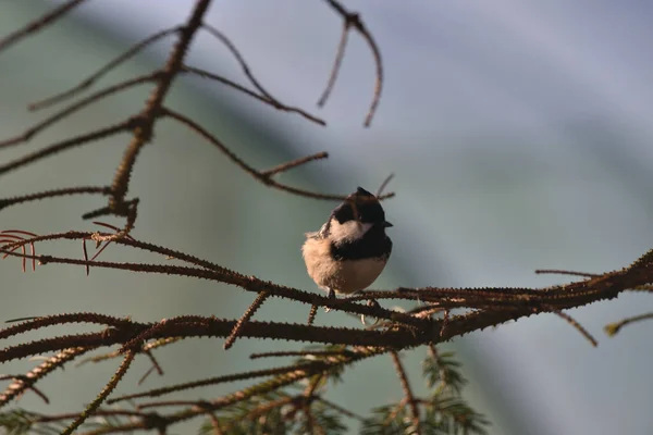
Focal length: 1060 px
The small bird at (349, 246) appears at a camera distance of 26 in.
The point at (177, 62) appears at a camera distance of 13 in.
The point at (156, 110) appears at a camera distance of 13 in.
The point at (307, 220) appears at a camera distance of 34 in.
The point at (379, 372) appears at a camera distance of 30 in.
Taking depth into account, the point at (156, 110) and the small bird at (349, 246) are 13 in apart.
